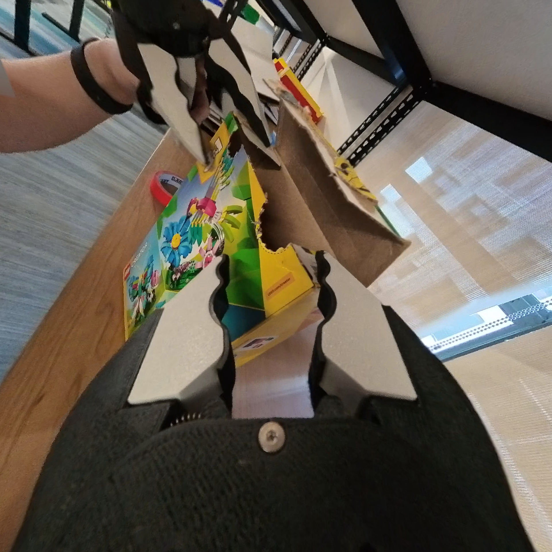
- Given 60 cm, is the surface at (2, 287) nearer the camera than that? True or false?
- false
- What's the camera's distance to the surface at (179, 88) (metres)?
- 0.199 m
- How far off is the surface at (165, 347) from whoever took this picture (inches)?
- 3.0 in
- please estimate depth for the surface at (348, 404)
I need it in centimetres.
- 6.7 cm
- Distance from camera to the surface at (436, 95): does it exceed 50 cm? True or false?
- true
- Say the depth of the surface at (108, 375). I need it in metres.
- 0.067 m
